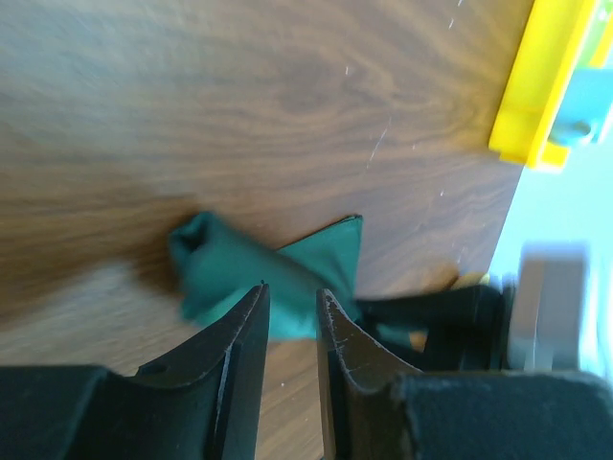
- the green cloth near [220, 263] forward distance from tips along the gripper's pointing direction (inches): 0.8
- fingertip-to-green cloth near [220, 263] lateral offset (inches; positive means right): -1.3
